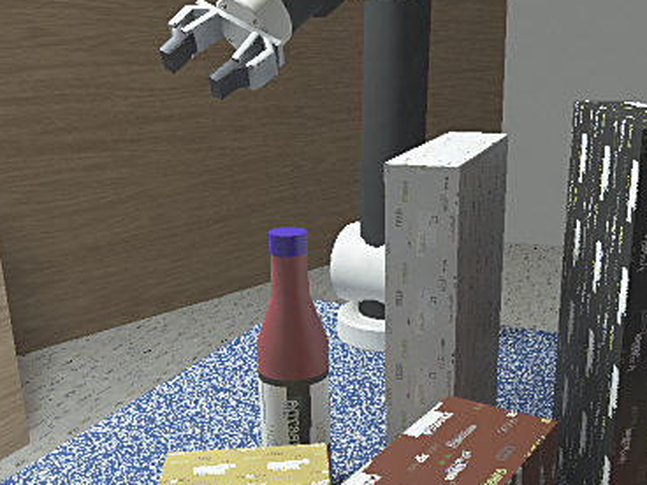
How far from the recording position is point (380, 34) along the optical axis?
941 mm

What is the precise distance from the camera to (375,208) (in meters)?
0.981

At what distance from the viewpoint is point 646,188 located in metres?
0.495

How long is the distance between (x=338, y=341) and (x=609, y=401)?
51.7cm

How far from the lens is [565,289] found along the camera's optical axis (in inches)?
27.58

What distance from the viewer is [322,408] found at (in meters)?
0.661

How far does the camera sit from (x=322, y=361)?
0.653 metres

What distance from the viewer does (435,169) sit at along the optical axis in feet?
1.825

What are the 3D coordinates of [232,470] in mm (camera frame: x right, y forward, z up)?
(-66, 584, -167)

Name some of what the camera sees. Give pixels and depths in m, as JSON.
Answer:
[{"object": "box", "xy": [632, 315], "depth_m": 0.516}, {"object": "bottle", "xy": [292, 352], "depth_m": 0.637}]

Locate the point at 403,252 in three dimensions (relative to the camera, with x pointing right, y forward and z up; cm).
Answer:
(5.8, 58.0, -0.7)

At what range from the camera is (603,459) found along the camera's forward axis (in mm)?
561
